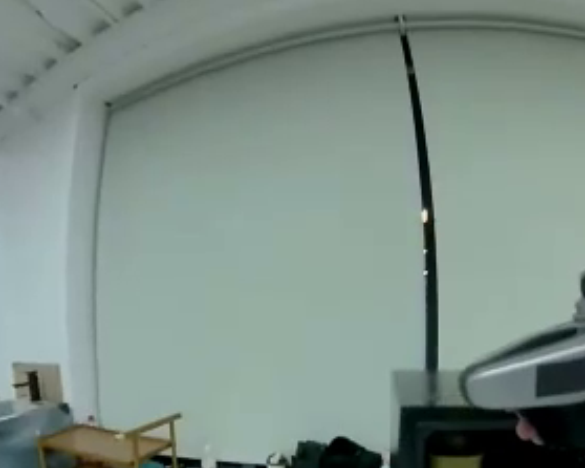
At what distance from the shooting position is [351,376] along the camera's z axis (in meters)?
1.205

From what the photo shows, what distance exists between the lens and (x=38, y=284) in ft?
5.433

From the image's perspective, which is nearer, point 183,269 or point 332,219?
point 332,219

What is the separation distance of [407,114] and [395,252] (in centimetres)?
64.7

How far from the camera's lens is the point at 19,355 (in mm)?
1612

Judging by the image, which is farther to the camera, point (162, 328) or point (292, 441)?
point (162, 328)

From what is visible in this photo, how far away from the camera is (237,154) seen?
1.641 m

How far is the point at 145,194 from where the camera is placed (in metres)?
1.770

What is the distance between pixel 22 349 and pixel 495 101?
9.640 ft

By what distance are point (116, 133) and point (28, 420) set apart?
1734mm

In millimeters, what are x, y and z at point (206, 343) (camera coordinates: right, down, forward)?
(-421, 504, 1435)

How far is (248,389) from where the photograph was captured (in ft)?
4.314

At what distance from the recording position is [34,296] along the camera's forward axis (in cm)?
165.2

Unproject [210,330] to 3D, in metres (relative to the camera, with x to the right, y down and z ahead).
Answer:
(-0.396, 0.443, 1.444)

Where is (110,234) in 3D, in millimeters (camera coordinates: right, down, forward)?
(-1066, -50, 1794)

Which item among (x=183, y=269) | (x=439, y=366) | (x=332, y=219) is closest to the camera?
(x=439, y=366)

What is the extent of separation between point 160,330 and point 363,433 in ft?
3.714

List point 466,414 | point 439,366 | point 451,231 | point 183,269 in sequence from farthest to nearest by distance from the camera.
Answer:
point 183,269 > point 451,231 > point 439,366 > point 466,414

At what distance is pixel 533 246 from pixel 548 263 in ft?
0.301

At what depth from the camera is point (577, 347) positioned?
0.127 metres

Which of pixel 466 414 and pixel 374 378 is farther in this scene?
pixel 374 378

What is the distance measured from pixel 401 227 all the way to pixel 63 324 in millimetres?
1791

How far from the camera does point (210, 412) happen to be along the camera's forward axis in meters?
1.338
